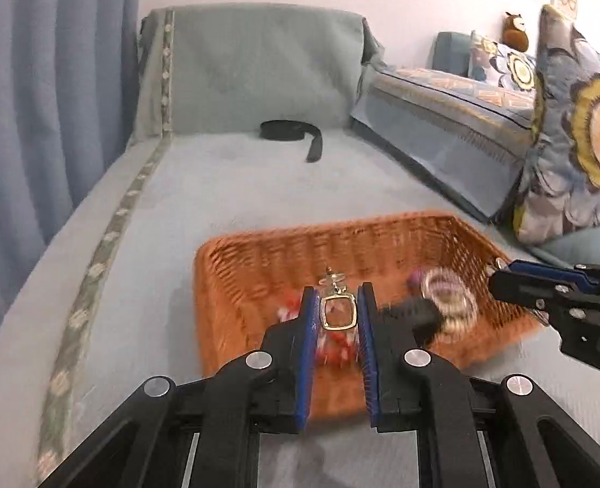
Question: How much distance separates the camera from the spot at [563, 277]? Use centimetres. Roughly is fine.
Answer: 14 centimetres

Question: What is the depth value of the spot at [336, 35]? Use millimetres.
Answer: 973 millimetres

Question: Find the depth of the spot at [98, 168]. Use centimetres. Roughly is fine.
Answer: 72 centimetres

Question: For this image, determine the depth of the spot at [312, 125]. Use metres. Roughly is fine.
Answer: 1.00 metres

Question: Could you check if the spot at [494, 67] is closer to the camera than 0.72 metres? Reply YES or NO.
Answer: NO

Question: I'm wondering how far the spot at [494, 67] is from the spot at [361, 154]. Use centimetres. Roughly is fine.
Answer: 76 centimetres

